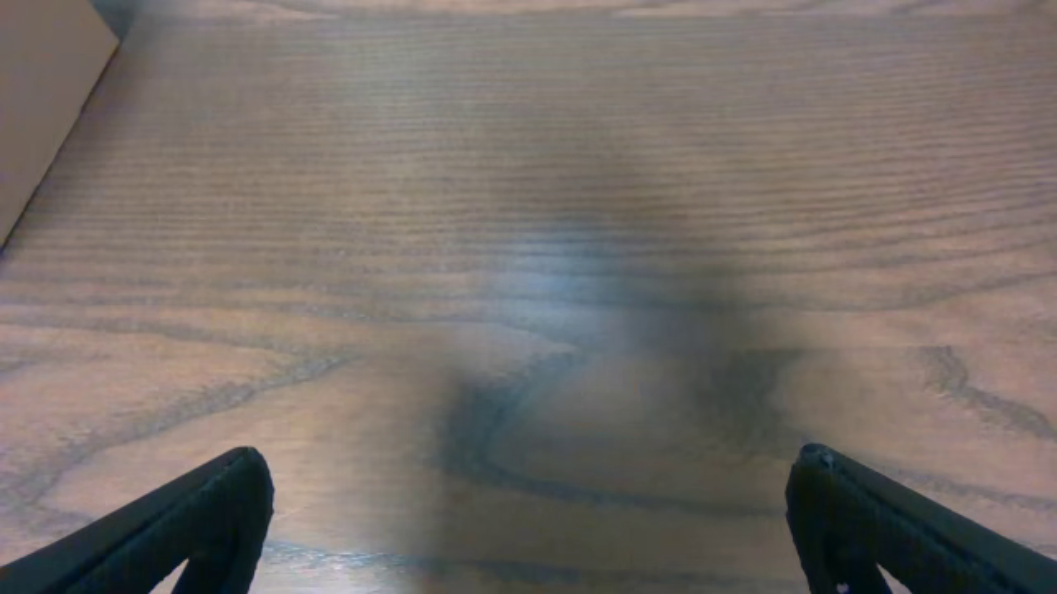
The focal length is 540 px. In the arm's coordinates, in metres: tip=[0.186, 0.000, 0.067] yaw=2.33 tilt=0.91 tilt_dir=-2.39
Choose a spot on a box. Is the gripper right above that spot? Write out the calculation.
Box: at (42, 83)
Spot straight below the gripper: (522, 527)
Offset right in the image ≈ -0.198 m
Offset up in the image ≈ 0.165 m
Image right, in the arm's axes = (cos(yaw), sin(yaw)) = (cos(2.33), sin(2.33)) = (-0.688, 0.725)
Image up, in the arm's axes = (-sin(yaw), cos(yaw)) = (-0.725, -0.688)
Move = offset right · image right + offset up · image up = -0.198 · (-0.688, 0.725) + 0.165 · (-0.725, -0.688) = (0.017, -0.257) m
New position = tip + move = (0.186, 0.000) + (0.017, -0.257) = (0.203, -0.257) m
Length of the move = √(0.017² + (-0.257)²) = 0.258 m
Lined up (within 0.02 m)? 0.258 ≥ 0.02, so no
